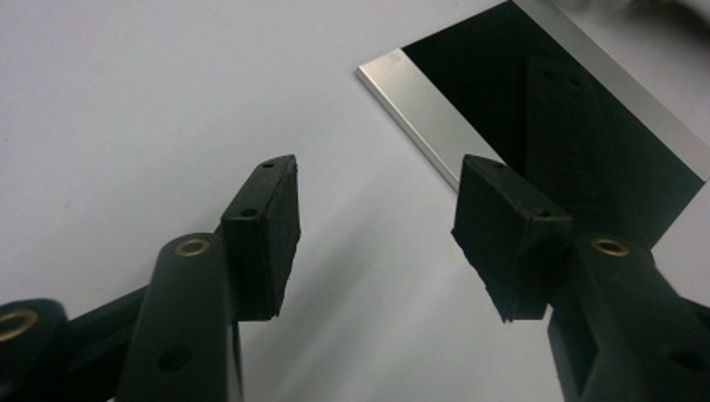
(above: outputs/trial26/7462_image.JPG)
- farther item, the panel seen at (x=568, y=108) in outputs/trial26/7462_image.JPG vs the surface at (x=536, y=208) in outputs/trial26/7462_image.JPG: the panel seen at (x=568, y=108) in outputs/trial26/7462_image.JPG
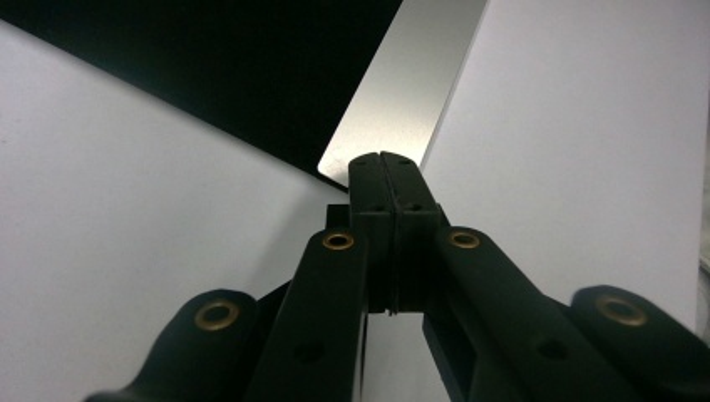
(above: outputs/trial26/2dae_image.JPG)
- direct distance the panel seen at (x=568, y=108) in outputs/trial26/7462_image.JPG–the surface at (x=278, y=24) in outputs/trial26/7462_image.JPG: 17 centimeters
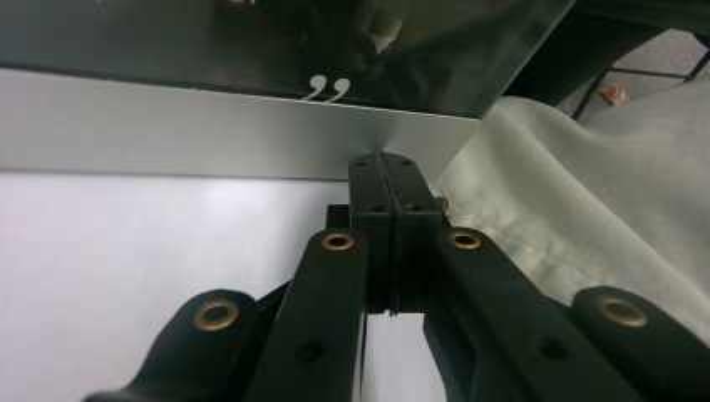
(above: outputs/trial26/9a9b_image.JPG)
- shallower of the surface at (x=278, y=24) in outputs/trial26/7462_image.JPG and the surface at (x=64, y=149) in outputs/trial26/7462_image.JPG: the surface at (x=64, y=149) in outputs/trial26/7462_image.JPG
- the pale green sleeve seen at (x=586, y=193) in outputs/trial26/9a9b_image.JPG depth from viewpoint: 15 centimeters
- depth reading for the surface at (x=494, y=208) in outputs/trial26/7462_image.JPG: 9 centimeters
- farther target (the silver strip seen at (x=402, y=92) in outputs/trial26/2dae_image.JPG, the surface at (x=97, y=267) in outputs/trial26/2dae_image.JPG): the silver strip seen at (x=402, y=92) in outputs/trial26/2dae_image.JPG
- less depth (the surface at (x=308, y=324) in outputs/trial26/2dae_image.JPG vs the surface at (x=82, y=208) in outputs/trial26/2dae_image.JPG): the surface at (x=308, y=324) in outputs/trial26/2dae_image.JPG
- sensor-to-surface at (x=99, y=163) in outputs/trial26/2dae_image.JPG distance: 10 centimeters
